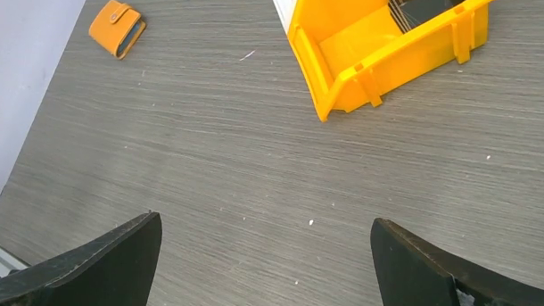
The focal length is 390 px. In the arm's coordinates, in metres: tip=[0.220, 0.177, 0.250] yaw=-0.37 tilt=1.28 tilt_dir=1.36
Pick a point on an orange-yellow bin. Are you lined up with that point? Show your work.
Orange-yellow bin: pixel (352, 52)
Going straight down, the gripper lands at: (390, 282)
Offset right in the image ≈ -0.012 m
Offset up in the image ≈ 0.245 m
Image right, in the arm's axes = (cos(yaw), sin(yaw)) = (cos(-0.37), sin(-0.37)) = (0.932, -0.362)
Image up, in the arm's axes = (-sin(yaw), cos(yaw)) = (0.362, 0.932)
Move = offset right · image right + offset up · image up = -0.012 · (0.932, -0.362) + 0.245 · (0.362, 0.932) = (0.078, 0.233) m
Goal = tip + move = (0.220, 0.177) + (0.078, 0.233) = (0.298, 0.410) m
Length of the move = √(0.078² + 0.233²) = 0.246 m
Lined up (within 0.02 m)? 0.246 ≥ 0.02, so no
